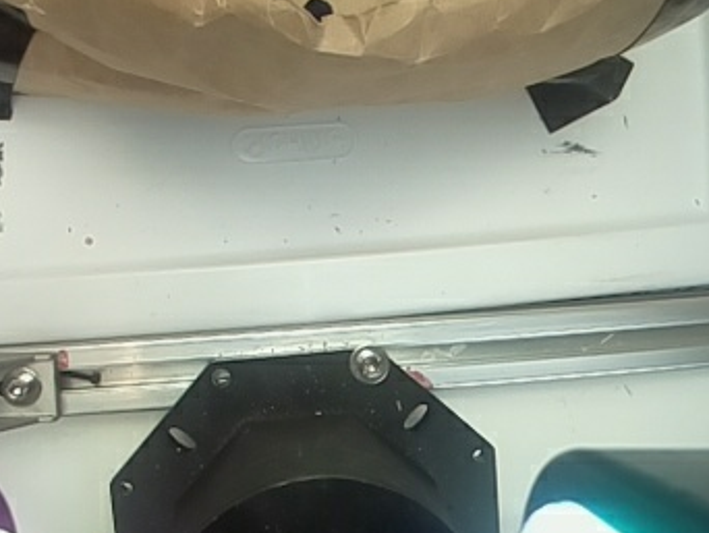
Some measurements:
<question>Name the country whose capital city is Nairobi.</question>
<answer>Kenya</answer>
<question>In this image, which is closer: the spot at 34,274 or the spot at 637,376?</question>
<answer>spot at 34,274</answer>
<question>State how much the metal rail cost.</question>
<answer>Can't tell from the photo.</answer>
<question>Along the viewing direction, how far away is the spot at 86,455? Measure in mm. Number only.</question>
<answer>283</answer>
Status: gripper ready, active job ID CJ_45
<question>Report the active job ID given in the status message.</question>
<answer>The active job ID is CJ_45.</answer>
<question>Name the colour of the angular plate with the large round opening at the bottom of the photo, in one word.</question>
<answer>Black</answer>
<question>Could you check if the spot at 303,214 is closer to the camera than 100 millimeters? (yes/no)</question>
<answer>No</answer>
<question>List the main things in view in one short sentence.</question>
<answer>There is crumpled brown paper with black tape, a white surface, a metal rail with bolts, a black angular plate and a dark object with a bright glow.</answer>
